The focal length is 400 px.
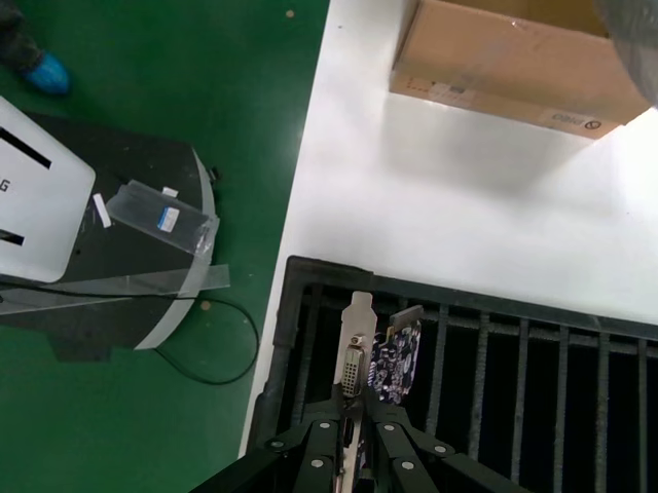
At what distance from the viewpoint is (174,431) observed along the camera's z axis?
110.2cm

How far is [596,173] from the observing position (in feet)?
1.81

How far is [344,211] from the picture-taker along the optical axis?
20.00 inches

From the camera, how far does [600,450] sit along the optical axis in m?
0.34

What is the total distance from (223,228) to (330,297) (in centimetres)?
93.0

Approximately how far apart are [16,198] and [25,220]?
5.0 cm

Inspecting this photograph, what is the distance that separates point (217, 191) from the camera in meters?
1.25

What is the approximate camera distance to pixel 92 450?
107.8 cm

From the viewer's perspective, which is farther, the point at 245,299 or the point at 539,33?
the point at 245,299

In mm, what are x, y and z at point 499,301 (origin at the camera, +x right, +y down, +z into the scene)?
(146, 46, 350)

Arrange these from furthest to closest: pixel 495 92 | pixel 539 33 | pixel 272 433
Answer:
1. pixel 495 92
2. pixel 539 33
3. pixel 272 433

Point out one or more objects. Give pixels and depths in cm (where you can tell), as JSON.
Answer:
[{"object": "card", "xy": [396, 359]}, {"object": "box", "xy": [514, 62], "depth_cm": 44.5}, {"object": "container", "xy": [279, 340], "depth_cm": 32.7}]

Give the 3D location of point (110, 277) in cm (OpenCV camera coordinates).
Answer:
(-50.1, 6.5, 90.9)

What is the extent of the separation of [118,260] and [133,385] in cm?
41.2

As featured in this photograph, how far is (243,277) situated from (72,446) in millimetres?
638

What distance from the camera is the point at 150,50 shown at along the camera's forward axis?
4.347 ft

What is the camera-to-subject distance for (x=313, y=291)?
0.36m

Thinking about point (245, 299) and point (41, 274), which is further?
point (245, 299)
